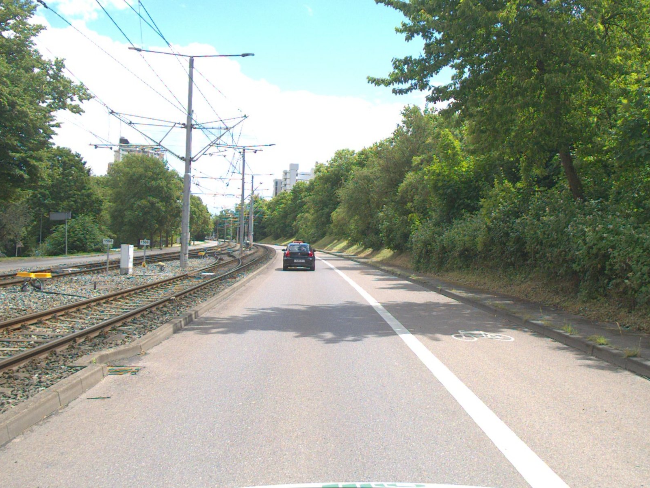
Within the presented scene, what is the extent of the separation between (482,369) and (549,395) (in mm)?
1507

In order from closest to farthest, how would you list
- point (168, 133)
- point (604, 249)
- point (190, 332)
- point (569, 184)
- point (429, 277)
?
1. point (190, 332)
2. point (604, 249)
3. point (569, 184)
4. point (429, 277)
5. point (168, 133)

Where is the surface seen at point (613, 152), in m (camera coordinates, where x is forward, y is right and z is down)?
(14.57, 6.47, -1.96)

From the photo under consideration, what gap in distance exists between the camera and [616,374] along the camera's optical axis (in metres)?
7.79

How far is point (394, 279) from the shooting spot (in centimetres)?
2724

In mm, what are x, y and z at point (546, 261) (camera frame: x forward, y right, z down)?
(17119, 5810, 441)

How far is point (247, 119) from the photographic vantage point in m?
34.7

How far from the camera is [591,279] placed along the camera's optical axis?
13947mm

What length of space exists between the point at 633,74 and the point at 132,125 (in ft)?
90.6

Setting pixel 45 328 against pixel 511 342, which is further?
pixel 45 328

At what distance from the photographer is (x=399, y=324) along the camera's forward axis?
40.9 feet

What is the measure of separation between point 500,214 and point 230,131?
60.9ft

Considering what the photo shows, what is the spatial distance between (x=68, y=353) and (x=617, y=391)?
684 centimetres

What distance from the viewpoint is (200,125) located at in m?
34.4

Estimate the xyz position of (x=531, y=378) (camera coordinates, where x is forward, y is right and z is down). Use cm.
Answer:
(757, 240, 149)

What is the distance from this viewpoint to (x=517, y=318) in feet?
42.3

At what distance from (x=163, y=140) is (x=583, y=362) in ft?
95.4

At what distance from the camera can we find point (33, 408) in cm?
546

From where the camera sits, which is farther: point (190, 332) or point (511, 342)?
point (190, 332)

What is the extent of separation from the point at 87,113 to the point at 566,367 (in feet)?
116

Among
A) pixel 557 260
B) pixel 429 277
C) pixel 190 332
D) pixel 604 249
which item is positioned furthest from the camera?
pixel 429 277

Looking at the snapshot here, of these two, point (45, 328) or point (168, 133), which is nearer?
point (45, 328)

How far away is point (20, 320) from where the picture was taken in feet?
36.6
